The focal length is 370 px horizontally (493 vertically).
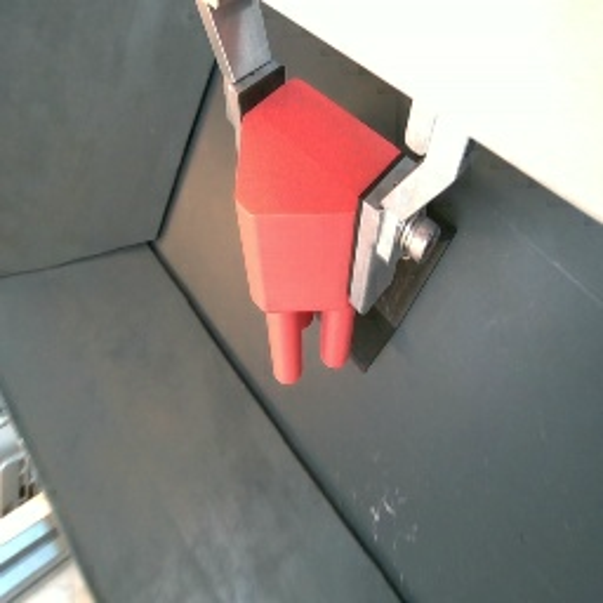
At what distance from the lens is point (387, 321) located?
313mm

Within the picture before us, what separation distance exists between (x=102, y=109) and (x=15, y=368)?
0.790 feet

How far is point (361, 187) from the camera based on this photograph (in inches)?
4.32

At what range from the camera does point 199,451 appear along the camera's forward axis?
38.1 cm

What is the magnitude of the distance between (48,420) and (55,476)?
48 millimetres

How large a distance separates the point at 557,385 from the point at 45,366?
49.6cm

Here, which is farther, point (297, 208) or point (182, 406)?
point (182, 406)

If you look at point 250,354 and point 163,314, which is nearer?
point 250,354

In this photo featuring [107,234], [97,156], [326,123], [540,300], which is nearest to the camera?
[326,123]

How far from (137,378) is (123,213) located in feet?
0.490

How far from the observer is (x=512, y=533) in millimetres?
287

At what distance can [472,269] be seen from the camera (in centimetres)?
28.1

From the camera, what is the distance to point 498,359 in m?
0.279

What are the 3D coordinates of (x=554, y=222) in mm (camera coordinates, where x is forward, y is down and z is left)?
(251, -41, -179)

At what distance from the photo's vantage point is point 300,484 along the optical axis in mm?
368

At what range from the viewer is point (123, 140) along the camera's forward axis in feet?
1.316

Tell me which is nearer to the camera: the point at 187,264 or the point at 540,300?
the point at 540,300

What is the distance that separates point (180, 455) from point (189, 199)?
21.5cm

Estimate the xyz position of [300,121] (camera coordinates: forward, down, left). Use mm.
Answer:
(128, -47, -2)

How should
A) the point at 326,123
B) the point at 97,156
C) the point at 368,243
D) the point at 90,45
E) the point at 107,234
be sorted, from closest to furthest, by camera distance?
the point at 368,243, the point at 326,123, the point at 90,45, the point at 97,156, the point at 107,234

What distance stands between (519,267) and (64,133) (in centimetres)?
44.6

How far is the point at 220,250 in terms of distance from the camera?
412 mm

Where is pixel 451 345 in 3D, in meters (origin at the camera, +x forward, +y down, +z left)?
(0.295, 0.027, -0.126)
